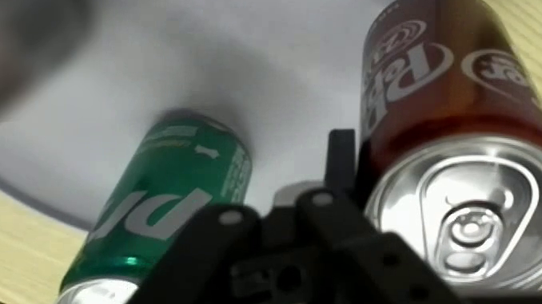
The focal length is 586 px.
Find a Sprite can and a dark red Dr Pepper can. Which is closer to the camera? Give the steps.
Sprite can: at (178, 175), depth: about 24.3 cm
Dark red Dr Pepper can: at (442, 63), depth: about 16.1 cm
Depths: 16.1 < 24.3
Answer: dark red Dr Pepper can
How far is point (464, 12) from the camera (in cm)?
18.9
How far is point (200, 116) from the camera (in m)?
0.288
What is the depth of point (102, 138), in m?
0.297
